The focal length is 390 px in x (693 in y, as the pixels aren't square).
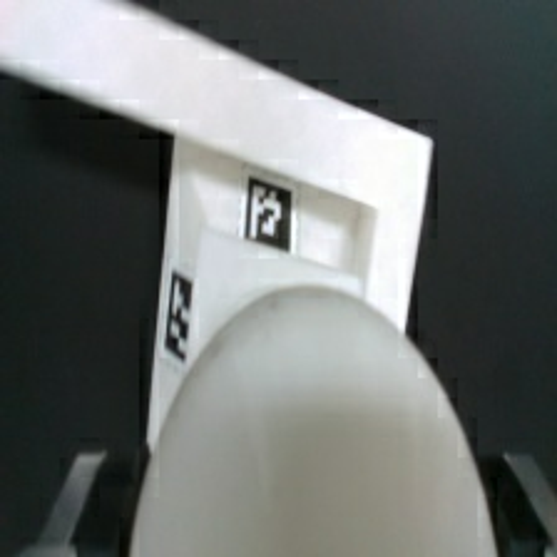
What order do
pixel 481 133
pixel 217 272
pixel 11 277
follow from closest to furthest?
pixel 217 272
pixel 11 277
pixel 481 133

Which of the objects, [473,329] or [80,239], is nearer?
[80,239]

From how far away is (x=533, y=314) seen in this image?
0.713 ft

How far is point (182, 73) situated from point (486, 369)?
0.179 meters

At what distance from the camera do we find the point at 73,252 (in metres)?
0.176

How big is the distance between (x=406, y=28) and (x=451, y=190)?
52 millimetres

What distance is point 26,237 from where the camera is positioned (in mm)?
173

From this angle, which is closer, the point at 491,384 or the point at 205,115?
the point at 205,115

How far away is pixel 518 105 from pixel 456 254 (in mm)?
53

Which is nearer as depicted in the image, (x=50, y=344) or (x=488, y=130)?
(x=50, y=344)

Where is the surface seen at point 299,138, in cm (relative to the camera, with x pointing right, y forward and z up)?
(0.7, 15.5, 3.0)

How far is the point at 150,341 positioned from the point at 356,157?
10.6 centimetres

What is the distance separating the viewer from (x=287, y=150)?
155 millimetres

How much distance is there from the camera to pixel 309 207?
176 millimetres

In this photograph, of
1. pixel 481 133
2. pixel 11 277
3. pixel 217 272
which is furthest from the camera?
pixel 481 133

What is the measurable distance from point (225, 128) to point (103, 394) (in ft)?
0.312

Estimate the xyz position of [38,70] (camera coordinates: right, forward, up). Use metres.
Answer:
(-0.086, 0.138, 0.040)

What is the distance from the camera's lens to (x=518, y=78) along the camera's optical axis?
201mm

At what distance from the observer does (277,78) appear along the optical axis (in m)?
0.151

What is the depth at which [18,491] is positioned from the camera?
184 mm

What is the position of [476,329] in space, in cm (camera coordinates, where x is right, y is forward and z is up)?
(10.4, 21.2, -1.7)

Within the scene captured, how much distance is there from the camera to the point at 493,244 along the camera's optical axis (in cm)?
20.9

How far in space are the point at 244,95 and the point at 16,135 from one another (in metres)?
0.101
